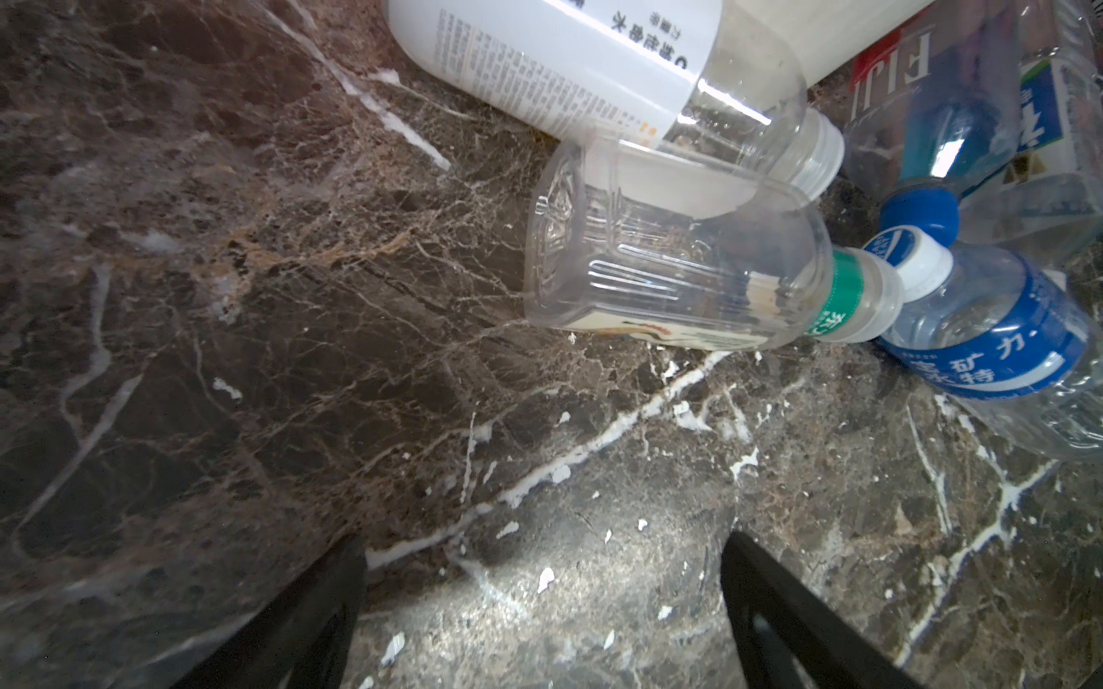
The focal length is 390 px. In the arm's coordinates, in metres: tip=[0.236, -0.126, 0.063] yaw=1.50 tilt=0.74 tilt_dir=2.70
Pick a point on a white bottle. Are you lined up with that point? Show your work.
White bottle: pixel (675, 70)
Spot straight below the gripper: (490, 509)
Error right in the image: about 0.046 m
Error up in the image: about 0.136 m
Image right, in the arm's axes = (cos(yaw), sin(yaw)) = (cos(1.50), sin(1.50)) = (0.071, 0.997)
Image up, in the arm's axes = (-sin(yaw), cos(yaw)) = (-0.997, 0.071)
Move = error right * image right + error up * image up = 0.046 * (0.071, 0.997) + 0.136 * (-0.997, 0.071) = (-0.132, 0.056) m
Goal = tip + move = (0.236, -0.126) + (-0.132, 0.056) = (0.104, -0.070) m
Length of the move = sqrt((-0.132)^2 + 0.056^2) = 0.143 m
Lined up (within 0.02 m)? 0.143 >= 0.02, so no
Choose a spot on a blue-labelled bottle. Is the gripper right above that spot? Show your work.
Blue-labelled bottle: pixel (990, 331)
Spot straight below the gripper: (490, 509)
Error right in the image: about 0.219 m
Error up in the image: about 0.066 m
Image right, in the arm's axes = (cos(yaw), sin(yaw)) = (cos(1.50), sin(1.50)) = (0.071, 0.997)
Image up, in the arm's axes = (-sin(yaw), cos(yaw)) = (-0.997, 0.071)
Move = error right * image right + error up * image up = 0.219 * (0.071, 0.997) + 0.066 * (-0.997, 0.071) = (-0.050, 0.223) m
Goal = tip + move = (0.236, -0.126) + (-0.050, 0.223) = (0.186, 0.097) m
Length of the move = sqrt((-0.050)^2 + 0.223^2) = 0.229 m
Lined up (within 0.02 m)? 0.229 >= 0.02, so no
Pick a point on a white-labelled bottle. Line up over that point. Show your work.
White-labelled bottle: pixel (675, 250)
Spot straight below the gripper: (490, 509)
Error right in the image: about 0.044 m
Error up in the image: about 0.077 m
Image right, in the arm's axes = (cos(yaw), sin(yaw)) = (cos(1.50), sin(1.50)) = (0.071, 0.997)
Image up, in the arm's axes = (-sin(yaw), cos(yaw)) = (-0.997, 0.071)
Move = error right * image right + error up * image up = 0.044 * (0.071, 0.997) + 0.077 * (-0.997, 0.071) = (-0.074, 0.049) m
Goal = tip + move = (0.236, -0.126) + (-0.074, 0.049) = (0.162, -0.077) m
Length of the move = sqrt((-0.074)^2 + 0.049^2) = 0.089 m
Already lined up (within 0.02 m)? 0.089 >= 0.02, so no
